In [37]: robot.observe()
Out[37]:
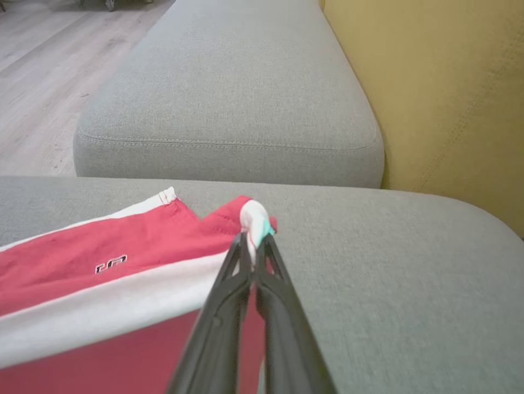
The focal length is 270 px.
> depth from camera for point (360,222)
It's roughly 295 mm from the lens.
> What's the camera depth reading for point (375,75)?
598 mm.
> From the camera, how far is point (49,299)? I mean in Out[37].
Roughly 173 mm.
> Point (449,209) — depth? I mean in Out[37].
Around 339 mm.
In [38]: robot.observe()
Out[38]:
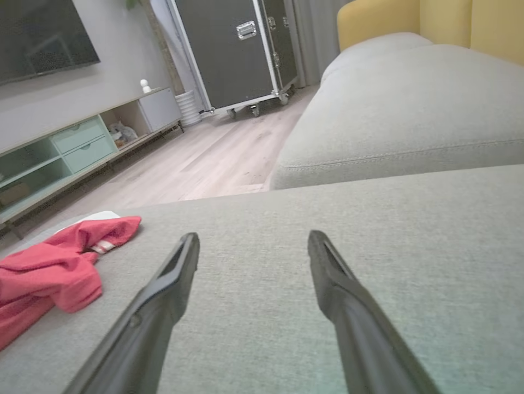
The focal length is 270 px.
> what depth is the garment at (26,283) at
The camera is 214 mm from the garment at (26,283).
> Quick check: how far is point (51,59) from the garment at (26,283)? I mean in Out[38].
My estimate is 2571 mm.
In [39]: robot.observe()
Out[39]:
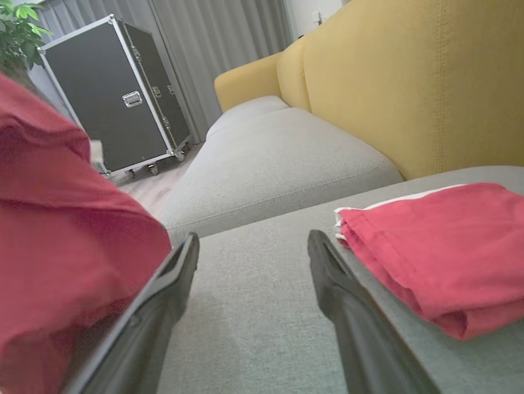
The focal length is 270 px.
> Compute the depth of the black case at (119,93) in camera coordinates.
The camera is 2325 mm from the black case at (119,93).
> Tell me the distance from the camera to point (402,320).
It's 182 mm away.
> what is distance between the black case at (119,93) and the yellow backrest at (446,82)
2522 mm
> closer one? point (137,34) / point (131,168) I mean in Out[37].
Point (131,168).
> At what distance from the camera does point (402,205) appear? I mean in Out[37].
Estimated at 330 mm.
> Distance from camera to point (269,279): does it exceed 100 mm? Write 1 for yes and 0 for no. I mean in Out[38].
1
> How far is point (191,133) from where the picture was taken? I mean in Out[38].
Depth: 2917 mm.
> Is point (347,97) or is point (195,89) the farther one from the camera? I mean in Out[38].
Point (195,89), I'd say.
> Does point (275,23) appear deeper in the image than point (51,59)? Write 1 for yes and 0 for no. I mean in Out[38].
1
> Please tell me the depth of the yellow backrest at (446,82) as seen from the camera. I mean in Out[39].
That's 444 mm.
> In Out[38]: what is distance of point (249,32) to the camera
Somewhere near 2293 mm.
